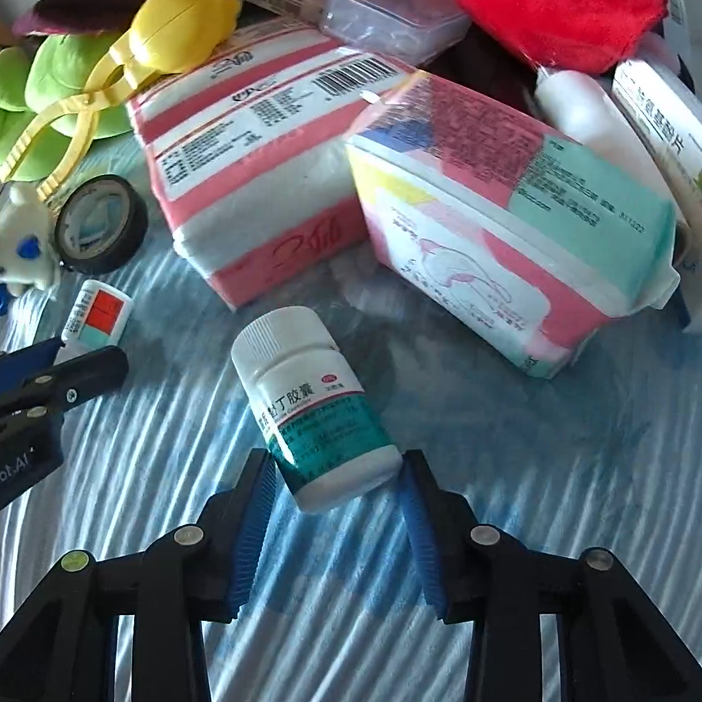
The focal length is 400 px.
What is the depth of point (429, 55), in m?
0.153
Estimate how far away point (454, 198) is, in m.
0.080
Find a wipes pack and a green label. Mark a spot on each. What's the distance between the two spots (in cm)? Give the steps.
Wipes pack: at (510, 220), depth ~ 7.4 cm
Green label: at (319, 425), depth ~ 10.3 cm
Difference in the image plane ~ 6.2 cm
Depth difference = 10.3 - 7.4 = 2.9 cm
Distance = sqrt(difference in the image plane**2 + depth difference**2) = sqrt(6.2**2 + 2.9**2) = 6.8 cm
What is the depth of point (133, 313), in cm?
17.2
